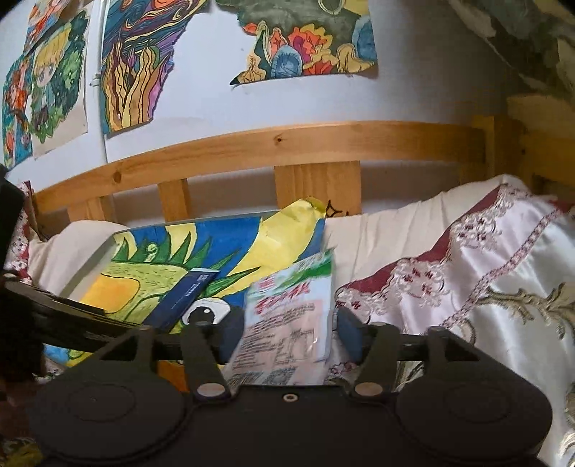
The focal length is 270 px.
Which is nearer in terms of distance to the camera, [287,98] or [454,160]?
[454,160]

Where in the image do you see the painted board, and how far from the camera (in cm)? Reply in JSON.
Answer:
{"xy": [144, 262], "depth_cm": 35.2}

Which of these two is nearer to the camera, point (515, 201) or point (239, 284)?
point (515, 201)

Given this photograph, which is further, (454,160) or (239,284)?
(454,160)

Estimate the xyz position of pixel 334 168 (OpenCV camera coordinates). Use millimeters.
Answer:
(59, -107, 347)

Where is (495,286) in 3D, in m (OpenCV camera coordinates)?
(0.141, 0.026, 0.144)

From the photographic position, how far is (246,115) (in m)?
0.39

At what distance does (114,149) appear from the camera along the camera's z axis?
0.43 m

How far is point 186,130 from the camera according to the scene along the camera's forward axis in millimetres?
406

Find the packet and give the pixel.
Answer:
(288, 323)

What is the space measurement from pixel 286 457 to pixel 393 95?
45.3 cm

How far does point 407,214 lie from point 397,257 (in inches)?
2.77

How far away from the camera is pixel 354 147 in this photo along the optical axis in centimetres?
33.2

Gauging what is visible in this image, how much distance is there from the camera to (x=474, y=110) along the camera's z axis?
334 millimetres

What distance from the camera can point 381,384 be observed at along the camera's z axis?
0.187ft

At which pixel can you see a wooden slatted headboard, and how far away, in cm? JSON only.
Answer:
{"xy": [288, 144], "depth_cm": 33.9}

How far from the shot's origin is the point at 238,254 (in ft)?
1.08

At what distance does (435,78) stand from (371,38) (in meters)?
0.12

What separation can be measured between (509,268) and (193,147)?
39.6 centimetres

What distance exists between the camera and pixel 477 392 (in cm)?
4.6
